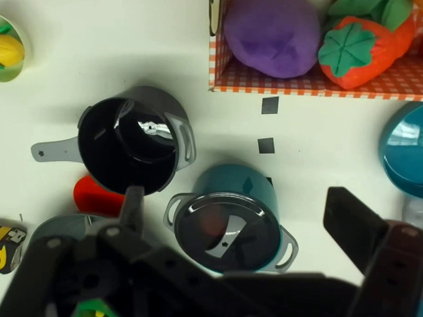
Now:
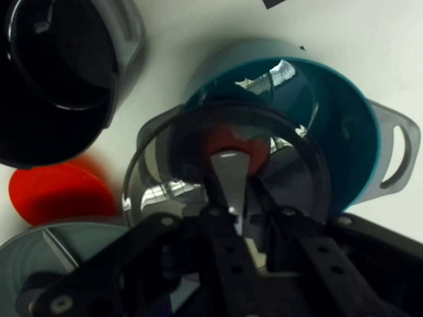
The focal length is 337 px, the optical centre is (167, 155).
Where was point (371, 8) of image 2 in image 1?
[309, 175]
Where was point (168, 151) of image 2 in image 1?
[183, 213]
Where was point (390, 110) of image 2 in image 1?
[288, 234]
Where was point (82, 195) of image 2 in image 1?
[117, 203]
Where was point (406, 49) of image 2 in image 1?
[321, 201]
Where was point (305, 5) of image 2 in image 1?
[278, 160]
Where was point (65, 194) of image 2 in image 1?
[108, 198]
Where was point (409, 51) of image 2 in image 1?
[322, 202]
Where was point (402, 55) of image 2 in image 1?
[318, 203]
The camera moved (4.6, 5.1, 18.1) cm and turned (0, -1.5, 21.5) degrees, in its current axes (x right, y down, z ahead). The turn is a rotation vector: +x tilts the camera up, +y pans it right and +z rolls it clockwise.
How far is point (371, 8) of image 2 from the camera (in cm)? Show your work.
Match in image 1: (309, 175)
Lens distortion: small
Corrected for the turn = (309, 175) rotated by (0, 1.5, -21.5) degrees = (317, 120)
Shift in y = 120 - 8 = 112 px
Pixels from centre = 120 - 155 = -35 px
Depth = (focal length * move down - pixels from centre * move ahead) / shift = (337 * 5.1 - (-35) * 18.1) / 112 = (1718.7 - (-633.5)) / 112 = 2352.2 / 112 = 21.0 cm
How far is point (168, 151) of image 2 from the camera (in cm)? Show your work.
Match in image 1: (183, 213)
Lens distortion: small
Corrected for the turn = (183, 213) rotated by (0, 1.5, -21.5) degrees = (212, 202)
Shift in y = 202 - 151 = 51 px
Pixels from centre = 202 - 155 = 47 px
Depth = (focal length * move down - pixels from centre * move ahead) / shift = (337 * 5.1 - 47 * 18.1) / 51 = (1718.7 - 850.7) / 51 = 868 / 51 = 17.0 cm
